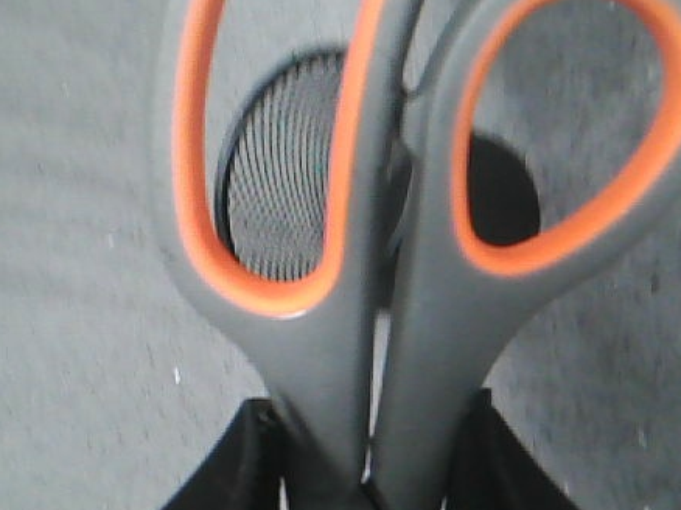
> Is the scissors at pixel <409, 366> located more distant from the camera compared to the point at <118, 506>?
No
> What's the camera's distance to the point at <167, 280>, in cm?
~43.9 centimetres
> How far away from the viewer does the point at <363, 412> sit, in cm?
~10.9 centimetres
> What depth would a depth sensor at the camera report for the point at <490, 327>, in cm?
~10.7 centimetres
